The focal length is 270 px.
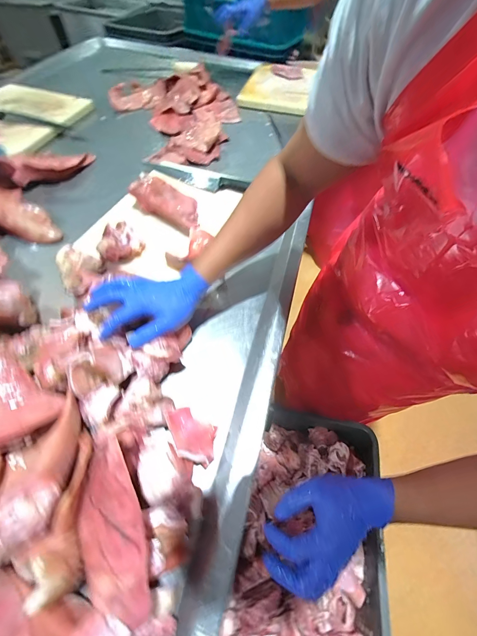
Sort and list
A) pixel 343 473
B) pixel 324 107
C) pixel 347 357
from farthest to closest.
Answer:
pixel 343 473 > pixel 347 357 > pixel 324 107

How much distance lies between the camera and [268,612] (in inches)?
21.13

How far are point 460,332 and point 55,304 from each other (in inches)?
23.47

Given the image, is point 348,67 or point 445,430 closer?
point 348,67

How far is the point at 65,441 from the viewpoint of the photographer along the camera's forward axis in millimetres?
328

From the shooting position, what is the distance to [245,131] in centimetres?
89.1

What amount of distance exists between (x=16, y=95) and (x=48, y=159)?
451 mm

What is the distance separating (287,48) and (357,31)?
1408mm

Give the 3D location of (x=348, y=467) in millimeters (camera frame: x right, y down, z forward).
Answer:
(277, 372, 668)

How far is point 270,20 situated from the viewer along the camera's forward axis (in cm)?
114.2

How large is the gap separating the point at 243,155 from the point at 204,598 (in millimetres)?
916

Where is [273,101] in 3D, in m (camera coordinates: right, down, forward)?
(0.132, -0.783, 0.989)

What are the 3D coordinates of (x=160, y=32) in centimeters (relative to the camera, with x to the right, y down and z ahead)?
(-33.0, -122.2, 119.8)

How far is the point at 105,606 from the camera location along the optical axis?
25.3 centimetres

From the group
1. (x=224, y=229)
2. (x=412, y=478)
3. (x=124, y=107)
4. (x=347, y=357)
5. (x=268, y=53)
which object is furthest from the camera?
(x=268, y=53)

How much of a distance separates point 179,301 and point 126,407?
0.165 metres

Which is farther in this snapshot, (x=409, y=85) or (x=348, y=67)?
(x=348, y=67)

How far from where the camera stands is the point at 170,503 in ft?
1.046

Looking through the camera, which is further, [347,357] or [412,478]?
[347,357]

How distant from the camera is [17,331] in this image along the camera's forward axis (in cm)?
45.7

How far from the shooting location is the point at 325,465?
2.144ft

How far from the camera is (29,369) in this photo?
42.8 cm

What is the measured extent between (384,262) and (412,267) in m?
0.075
